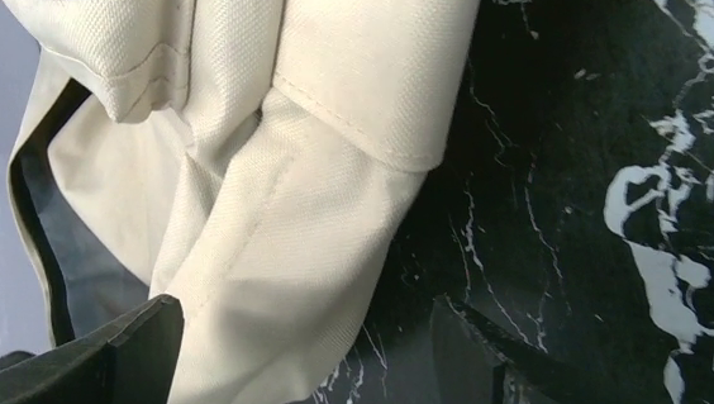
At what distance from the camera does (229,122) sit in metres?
0.149

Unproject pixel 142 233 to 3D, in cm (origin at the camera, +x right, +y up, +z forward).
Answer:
(-12.2, -1.8, 30.6)

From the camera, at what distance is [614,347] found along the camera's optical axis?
164mm

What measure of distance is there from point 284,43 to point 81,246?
25.6cm

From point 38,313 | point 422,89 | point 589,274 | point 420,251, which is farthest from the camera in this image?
point 38,313

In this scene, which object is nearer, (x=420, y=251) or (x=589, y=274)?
(x=589, y=274)

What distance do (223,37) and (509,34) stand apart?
84 millimetres

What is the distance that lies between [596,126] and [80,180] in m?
0.302

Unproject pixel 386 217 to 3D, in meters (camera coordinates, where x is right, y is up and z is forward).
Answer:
(0.007, -0.004, 0.135)

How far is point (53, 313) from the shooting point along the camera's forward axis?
0.323 meters

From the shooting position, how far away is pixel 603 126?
0.501ft

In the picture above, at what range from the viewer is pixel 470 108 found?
0.602ft

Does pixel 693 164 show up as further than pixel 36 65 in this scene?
No

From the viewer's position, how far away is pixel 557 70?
0.521 feet

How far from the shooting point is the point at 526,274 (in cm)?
18.2

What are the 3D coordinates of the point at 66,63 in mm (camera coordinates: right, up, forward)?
(-82, 39, 154)

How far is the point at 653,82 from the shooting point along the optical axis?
0.462 ft

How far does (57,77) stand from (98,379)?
0.324 metres

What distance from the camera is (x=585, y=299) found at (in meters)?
0.168

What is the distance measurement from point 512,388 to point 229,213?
10.0cm

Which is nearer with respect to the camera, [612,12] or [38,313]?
[612,12]

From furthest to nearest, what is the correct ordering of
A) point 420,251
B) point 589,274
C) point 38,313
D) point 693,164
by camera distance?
1. point 38,313
2. point 420,251
3. point 589,274
4. point 693,164

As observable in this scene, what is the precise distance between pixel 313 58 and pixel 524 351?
8.2 cm
